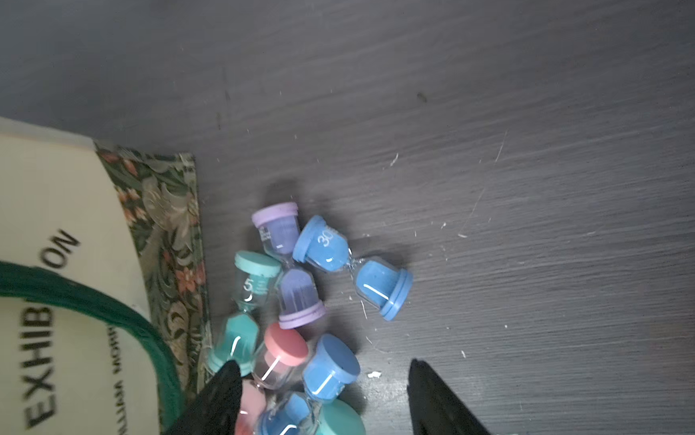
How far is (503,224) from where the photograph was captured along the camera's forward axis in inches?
9.63

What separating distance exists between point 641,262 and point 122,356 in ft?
1.281

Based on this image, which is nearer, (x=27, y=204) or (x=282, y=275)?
(x=27, y=204)

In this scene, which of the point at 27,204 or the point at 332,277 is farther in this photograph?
the point at 332,277

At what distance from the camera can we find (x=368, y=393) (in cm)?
25.7

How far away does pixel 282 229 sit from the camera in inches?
9.69

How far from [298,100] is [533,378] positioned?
32.2cm

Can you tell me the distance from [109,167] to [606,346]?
0.426 metres

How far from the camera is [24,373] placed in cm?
12.1

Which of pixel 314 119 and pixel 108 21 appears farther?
pixel 108 21

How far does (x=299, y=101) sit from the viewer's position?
0.278 metres

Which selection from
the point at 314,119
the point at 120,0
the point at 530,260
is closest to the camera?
the point at 530,260

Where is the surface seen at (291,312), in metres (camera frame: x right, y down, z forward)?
(-0.052, 0.080, 0.239)

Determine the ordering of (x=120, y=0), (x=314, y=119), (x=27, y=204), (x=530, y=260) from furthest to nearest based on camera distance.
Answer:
(x=120, y=0)
(x=314, y=119)
(x=530, y=260)
(x=27, y=204)

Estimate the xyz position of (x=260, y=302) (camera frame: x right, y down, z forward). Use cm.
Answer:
(-8.8, 7.9, 26.4)

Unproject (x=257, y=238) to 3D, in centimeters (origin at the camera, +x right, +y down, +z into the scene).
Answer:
(-9.7, 2.1, 28.0)

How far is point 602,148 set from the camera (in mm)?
236

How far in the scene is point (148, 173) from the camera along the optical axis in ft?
0.793

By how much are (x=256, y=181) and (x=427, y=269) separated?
0.192 meters

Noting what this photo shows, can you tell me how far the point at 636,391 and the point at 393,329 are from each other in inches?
7.52

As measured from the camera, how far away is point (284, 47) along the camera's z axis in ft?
0.928

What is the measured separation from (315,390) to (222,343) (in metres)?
0.097

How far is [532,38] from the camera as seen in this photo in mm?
247
